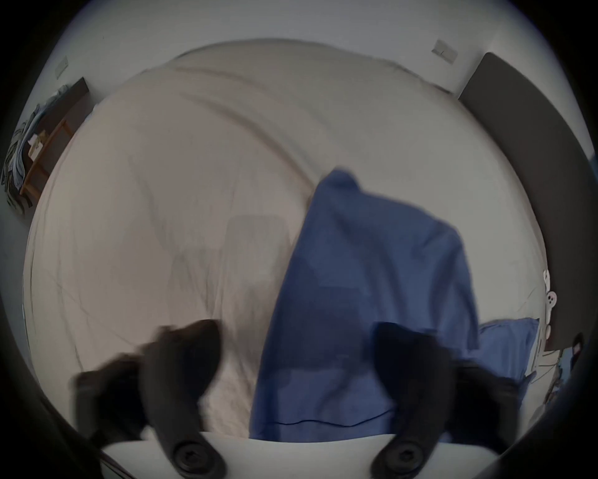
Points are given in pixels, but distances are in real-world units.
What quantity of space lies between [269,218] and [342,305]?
3.33 inches

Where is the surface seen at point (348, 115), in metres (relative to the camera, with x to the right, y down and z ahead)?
(0.069, -0.176, 0.204)

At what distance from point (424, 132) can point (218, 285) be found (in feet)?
1.251

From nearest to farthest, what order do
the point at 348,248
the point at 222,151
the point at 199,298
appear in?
1. the point at 199,298
2. the point at 348,248
3. the point at 222,151

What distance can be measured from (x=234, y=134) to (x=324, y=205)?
132 mm

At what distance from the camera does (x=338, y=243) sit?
132 millimetres

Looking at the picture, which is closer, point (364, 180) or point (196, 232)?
point (196, 232)

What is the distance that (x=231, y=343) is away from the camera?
10.3 cm

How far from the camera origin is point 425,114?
0.268 metres

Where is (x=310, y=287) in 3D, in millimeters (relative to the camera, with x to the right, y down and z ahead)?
(8, 33, 121)

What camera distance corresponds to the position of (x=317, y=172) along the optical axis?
157mm

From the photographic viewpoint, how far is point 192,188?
0.458 ft

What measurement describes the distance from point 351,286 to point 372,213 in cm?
6.4

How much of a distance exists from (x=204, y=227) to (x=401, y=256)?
164 millimetres

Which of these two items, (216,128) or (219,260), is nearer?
(219,260)

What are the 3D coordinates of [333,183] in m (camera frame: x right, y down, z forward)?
(0.030, -0.050, 0.147)

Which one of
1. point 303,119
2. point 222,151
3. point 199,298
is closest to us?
point 199,298

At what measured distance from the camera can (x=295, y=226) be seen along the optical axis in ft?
0.444

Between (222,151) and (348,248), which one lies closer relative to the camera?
(348,248)

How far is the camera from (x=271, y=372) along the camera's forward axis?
0.098 meters

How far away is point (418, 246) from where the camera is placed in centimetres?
14.0

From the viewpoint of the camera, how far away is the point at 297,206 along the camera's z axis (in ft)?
0.465

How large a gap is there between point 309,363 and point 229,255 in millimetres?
95
